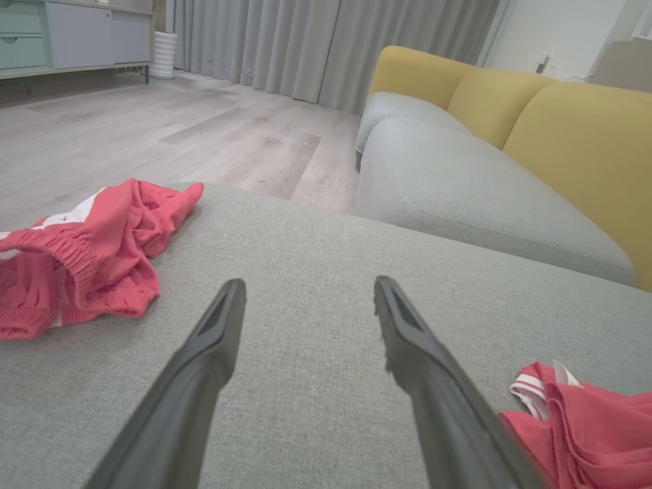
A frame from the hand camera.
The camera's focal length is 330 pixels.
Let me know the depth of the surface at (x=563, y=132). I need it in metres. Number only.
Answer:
1.20
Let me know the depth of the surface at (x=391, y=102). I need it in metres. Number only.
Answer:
2.07
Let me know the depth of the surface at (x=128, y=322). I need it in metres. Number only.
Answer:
0.23
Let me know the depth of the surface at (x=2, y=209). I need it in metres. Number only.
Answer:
0.88
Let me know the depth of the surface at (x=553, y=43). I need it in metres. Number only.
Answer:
2.05
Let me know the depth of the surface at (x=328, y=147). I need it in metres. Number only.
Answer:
2.21
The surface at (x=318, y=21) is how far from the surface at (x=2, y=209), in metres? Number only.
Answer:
3.33
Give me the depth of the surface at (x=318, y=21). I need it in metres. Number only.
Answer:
3.32
